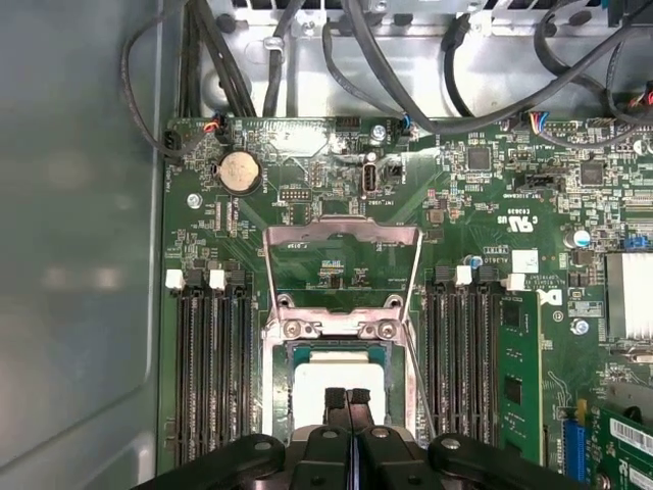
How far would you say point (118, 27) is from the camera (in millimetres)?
168

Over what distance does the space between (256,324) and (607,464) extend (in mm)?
168

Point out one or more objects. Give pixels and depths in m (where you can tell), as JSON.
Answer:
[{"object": "cpu cover", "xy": [342, 236]}, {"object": "board", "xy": [306, 173], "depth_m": 0.208}]

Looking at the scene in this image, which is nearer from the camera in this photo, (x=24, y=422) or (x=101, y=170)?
(x=24, y=422)

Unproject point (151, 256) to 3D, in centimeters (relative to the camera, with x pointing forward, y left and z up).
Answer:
(19.9, 8.5, -0.3)

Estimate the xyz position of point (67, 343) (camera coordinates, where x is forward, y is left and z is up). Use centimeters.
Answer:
(13.6, 8.7, -3.2)

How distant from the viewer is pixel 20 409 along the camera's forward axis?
115mm

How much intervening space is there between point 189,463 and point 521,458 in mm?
80

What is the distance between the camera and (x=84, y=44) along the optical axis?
144 mm

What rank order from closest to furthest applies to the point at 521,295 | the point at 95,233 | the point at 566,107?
the point at 95,233
the point at 521,295
the point at 566,107

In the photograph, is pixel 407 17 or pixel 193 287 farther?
pixel 407 17

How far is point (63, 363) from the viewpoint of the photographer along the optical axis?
0.134 metres

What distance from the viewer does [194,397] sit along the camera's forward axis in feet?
0.652

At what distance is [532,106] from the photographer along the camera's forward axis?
199mm

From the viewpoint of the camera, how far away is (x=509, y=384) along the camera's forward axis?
0.185 meters

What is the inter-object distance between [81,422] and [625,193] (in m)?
0.265

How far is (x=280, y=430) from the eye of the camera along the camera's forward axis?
7.76 inches

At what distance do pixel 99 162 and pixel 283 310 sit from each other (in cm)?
10.2
